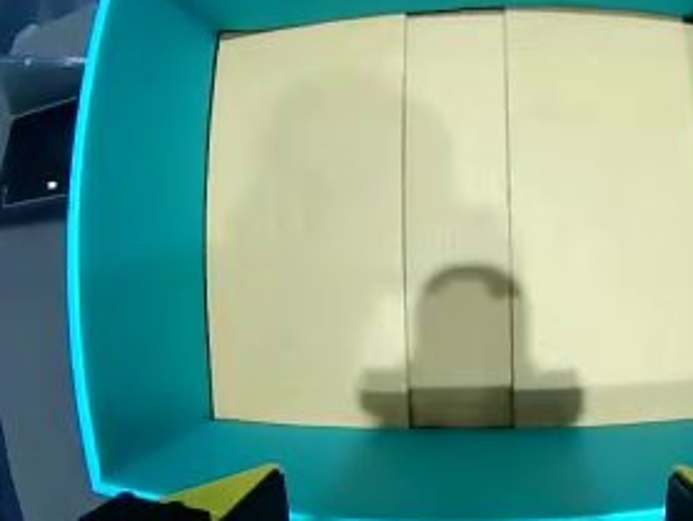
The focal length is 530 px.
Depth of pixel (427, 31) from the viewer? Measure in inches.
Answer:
Approximately 13.2 inches
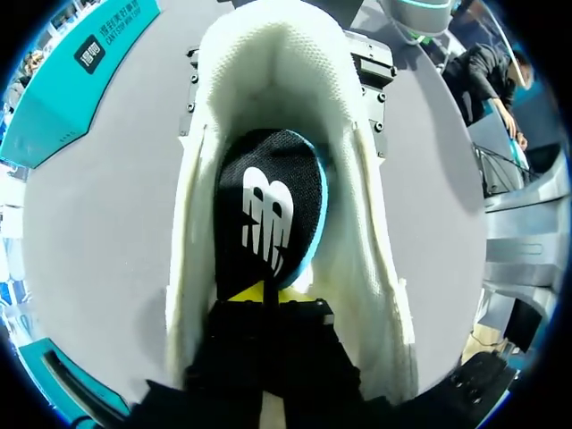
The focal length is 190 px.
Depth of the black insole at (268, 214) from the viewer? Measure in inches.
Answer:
Approximately 3.5 inches
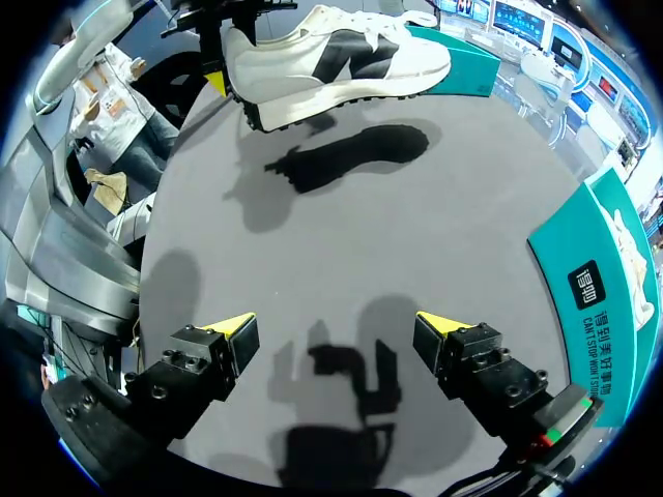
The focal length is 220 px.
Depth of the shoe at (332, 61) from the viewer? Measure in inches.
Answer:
Approximately 6.4 inches
